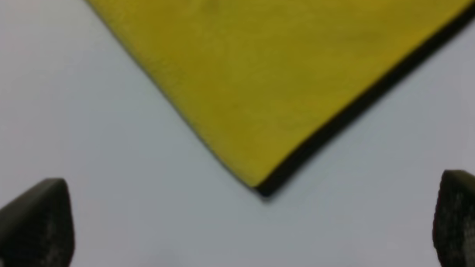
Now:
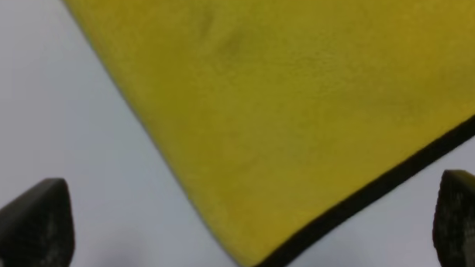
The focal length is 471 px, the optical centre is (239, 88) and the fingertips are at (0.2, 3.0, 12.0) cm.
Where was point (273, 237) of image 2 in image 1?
[272, 158]
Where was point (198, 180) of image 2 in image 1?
[203, 117]
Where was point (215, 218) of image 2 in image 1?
[221, 147]
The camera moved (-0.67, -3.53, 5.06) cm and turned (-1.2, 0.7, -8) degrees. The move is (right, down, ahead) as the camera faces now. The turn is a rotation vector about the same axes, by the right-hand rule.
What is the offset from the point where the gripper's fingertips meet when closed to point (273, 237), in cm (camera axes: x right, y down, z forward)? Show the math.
Match in image 1: (272, 158)
Lens distortion: small
With the camera's turn undone = (272, 158) rotated by (1.2, -0.7, 8) degrees = (257, 151)
Parallax in y = 151 - 237 = -86 px
Pixels from centre = 151 - 88 = 63 px
Depth = (focal length * move down - pixels from centre * move ahead) / parallax = (471 * (-3.53) - 63 * 5.06) / (-86) = (-1662.63 - 318.78) / (-86) = -1981.41 / (-86) = 23.0 cm
Right of the camera = (x - centre x) * depth / focal length = (273 - 239) * 23.0 / 471 = 1.7 cm
Down from the camera = (y - centre y) * depth / focal length = (237 - 88) * 23.0 / 471 = 7.3 cm
Offset = (right, down, depth) - fingertips = (1.7, 7.3, 23.0) - (0.2, 3.0, 12.0) = (1.5, 4.3, 11.0) cm
Would closing now pinch that exact spot? no
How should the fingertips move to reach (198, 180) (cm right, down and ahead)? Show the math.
Match in image 1: (203, 117)
Lens distortion: small
With the camera's turn undone = (203, 117) rotated by (1.2, -0.7, 8) degrees = (194, 101)
Parallax in y = 101 - 180 = -79 px
Pixels from centre = 101 - 88 = 13 px
Depth = (focal length * move down - pixels from centre * move ahead) / parallax = (471 * (-3.53) - 13 * 5.06) / (-79) = (-1662.63 - 65.78) / (-79) = -1728.41 / (-79) = 21.9 cm
Right of the camera = (x - centre x) * depth / focal length = (198 - 239) * 21.9 / 471 = -1.9 cm
Down from the camera = (y - centre y) * depth / focal length = (180 - 88) * 21.9 / 471 = 4.3 cm
Offset = (right, down, depth) - fingertips = (-1.9, 4.3, 21.9) - (0.2, 3.0, 12.0) = (-2.1, 1.3, 9.9) cm
Would closing now pinch that exact spot? no
